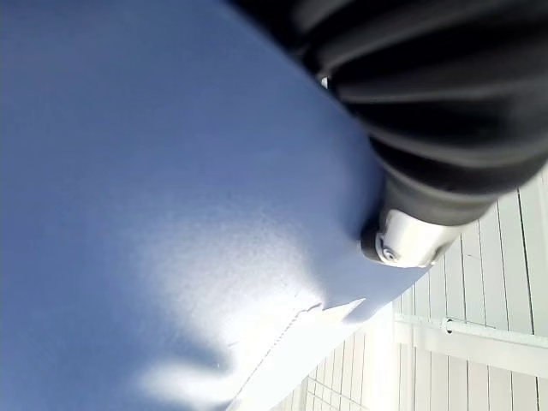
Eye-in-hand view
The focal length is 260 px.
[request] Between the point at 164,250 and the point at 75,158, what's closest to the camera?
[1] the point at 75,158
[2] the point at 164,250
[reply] [1] the point at 75,158
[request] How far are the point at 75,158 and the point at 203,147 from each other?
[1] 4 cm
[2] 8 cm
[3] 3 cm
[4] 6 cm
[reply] [3] 3 cm
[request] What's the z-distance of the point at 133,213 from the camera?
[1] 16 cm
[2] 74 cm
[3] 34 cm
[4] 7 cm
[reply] [4] 7 cm
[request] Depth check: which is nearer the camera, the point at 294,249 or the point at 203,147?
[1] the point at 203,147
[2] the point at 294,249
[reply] [1] the point at 203,147
